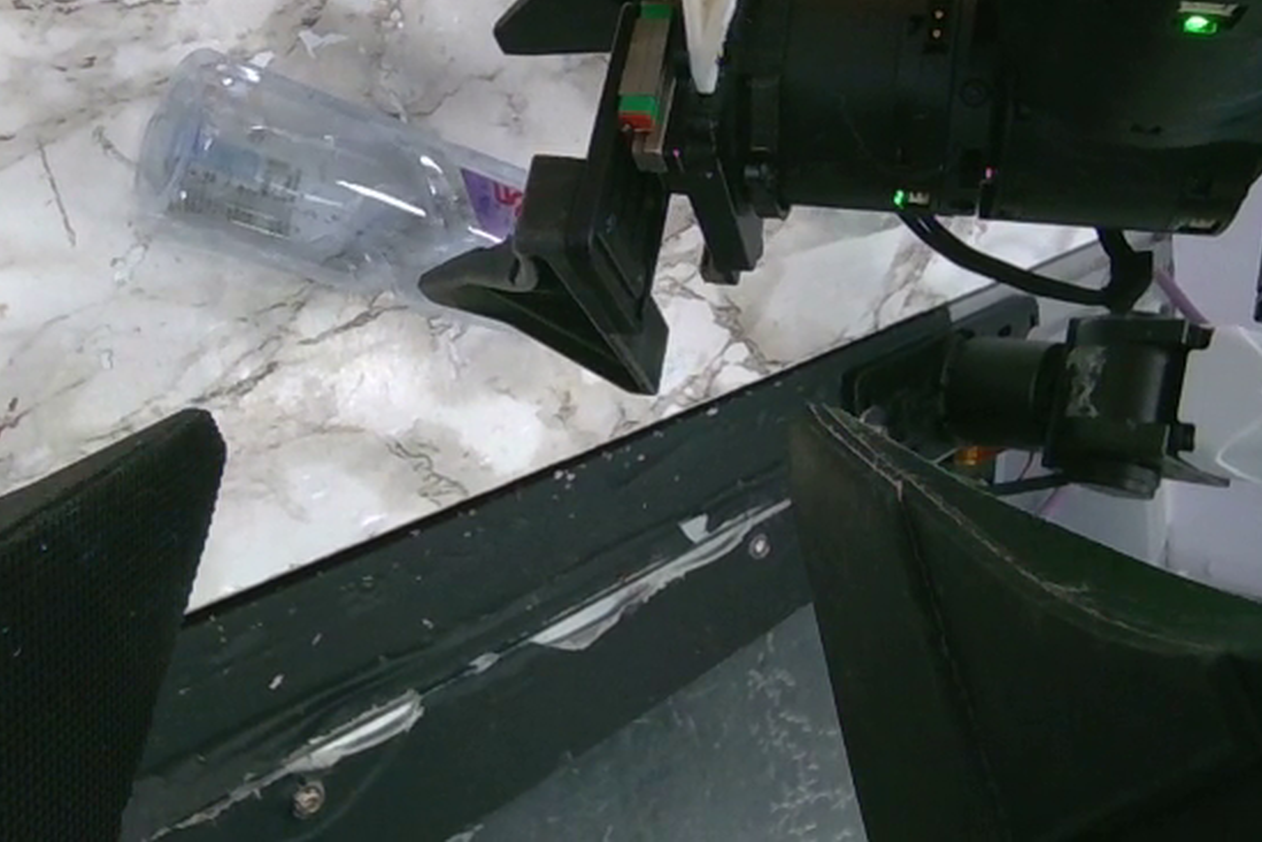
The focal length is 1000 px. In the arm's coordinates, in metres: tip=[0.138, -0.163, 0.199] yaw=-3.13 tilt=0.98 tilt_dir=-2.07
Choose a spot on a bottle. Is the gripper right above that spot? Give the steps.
Bottle: pixel (286, 175)
Spot straight below the gripper: (136, 329)
Error right in the picture ≈ 0.049 m
Error up in the picture ≈ 0.048 m
Picture right, in the arm's axes = (cos(yaw), sin(yaw)) = (cos(-3.13), sin(-3.13)) = (-1.000, -0.012)
Picture up, in the arm's axes = (-sin(yaw), cos(yaw)) = (0.012, -1.000)
Move = error right × picture right + error up × picture up = 0.049 × (-1.000, -0.012) + 0.048 × (0.012, -1.000) = (-0.048, -0.049) m
Goal = tip + move = (0.138, -0.163) + (-0.048, -0.049) = (0.090, -0.212) m
Length of the move = √((-0.048)² + (-0.049)²) = 0.069 m
Lined up (within 0.02 m)? 0.069 ≥ 0.02, so no
